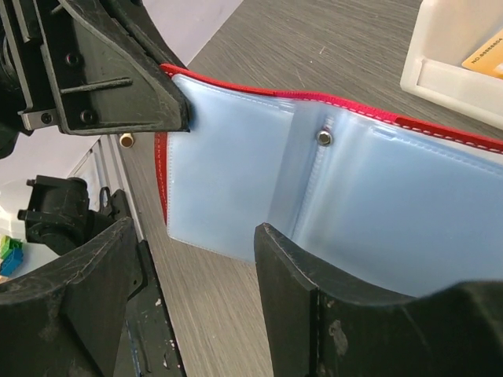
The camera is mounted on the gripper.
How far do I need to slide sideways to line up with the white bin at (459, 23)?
20 cm to the right or so.
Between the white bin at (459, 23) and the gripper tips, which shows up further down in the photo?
In the photo, the gripper tips appear further down.
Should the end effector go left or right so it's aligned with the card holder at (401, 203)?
I'd say right.
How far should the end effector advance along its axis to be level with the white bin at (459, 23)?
18 cm forward.
